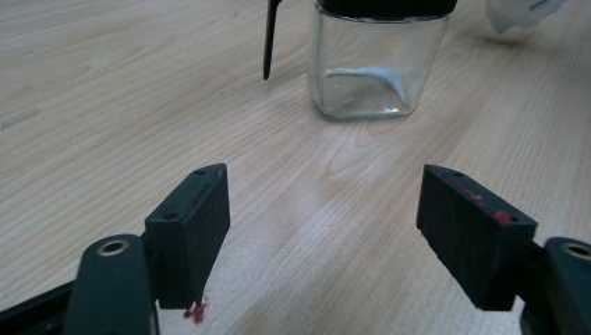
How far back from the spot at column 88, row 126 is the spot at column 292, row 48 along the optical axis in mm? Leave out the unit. 84
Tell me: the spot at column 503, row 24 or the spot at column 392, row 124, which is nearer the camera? spot at column 392, row 124
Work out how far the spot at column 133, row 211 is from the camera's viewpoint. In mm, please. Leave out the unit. 147
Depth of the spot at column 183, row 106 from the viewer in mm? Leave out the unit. 209
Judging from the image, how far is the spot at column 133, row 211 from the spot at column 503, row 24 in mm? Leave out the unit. 340
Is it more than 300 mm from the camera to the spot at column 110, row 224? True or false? false
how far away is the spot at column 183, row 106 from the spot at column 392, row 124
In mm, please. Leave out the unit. 143
